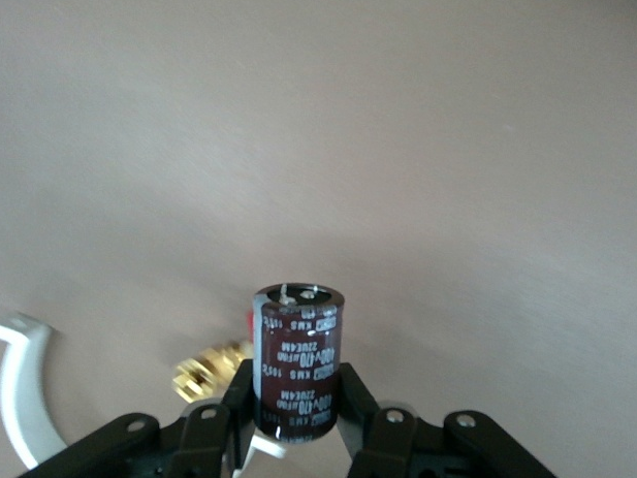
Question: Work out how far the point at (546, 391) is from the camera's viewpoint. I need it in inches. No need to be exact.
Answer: Approx. 10in.

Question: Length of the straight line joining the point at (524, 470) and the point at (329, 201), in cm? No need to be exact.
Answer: Approx. 19cm.

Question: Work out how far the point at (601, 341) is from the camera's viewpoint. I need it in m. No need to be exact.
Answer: Approx. 0.26m.

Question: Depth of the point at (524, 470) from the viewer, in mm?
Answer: Approx. 91mm.

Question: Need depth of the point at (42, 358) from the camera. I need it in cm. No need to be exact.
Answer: Approx. 27cm.

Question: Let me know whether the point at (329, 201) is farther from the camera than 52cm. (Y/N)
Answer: N.

